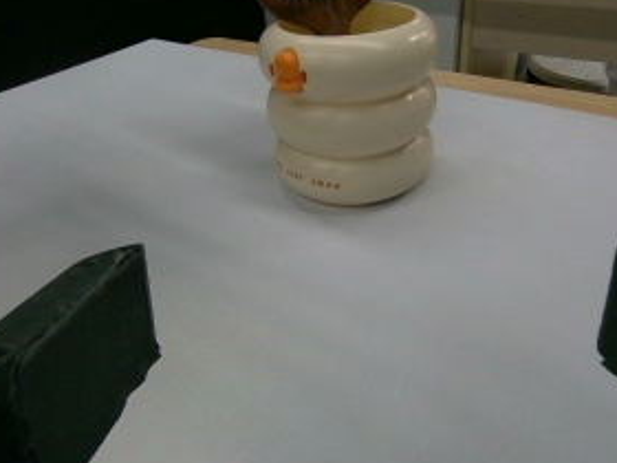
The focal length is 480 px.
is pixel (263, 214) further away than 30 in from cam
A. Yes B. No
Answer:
B.
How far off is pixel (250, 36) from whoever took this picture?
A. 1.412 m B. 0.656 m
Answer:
A.
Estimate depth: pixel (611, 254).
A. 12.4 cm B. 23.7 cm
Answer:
B.
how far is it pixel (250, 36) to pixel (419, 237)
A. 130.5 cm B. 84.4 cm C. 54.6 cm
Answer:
A.
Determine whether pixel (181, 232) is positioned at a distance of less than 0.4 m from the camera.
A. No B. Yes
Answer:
B.
